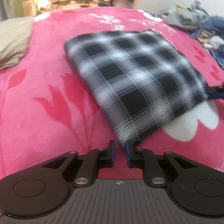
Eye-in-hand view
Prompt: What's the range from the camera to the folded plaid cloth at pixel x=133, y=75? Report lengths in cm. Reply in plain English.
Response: From where the picture was taken, the folded plaid cloth at pixel x=133, y=75 is about 17.9cm away.

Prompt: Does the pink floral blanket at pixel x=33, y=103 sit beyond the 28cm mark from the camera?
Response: nope

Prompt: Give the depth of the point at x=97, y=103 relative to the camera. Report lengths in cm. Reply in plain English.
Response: Seen from the camera, the point at x=97, y=103 lies at a depth of 18.8cm.

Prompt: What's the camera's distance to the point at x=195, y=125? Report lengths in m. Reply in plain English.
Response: The point at x=195, y=125 appears at a camera distance of 0.195m.

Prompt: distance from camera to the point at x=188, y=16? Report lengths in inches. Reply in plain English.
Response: The point at x=188, y=16 lies at roughly 15.4in from the camera.

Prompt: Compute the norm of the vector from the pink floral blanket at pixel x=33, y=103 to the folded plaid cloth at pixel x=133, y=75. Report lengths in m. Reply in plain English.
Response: In the real scene, the pink floral blanket at pixel x=33, y=103 and the folded plaid cloth at pixel x=133, y=75 are separated by 0.157m, point to point.

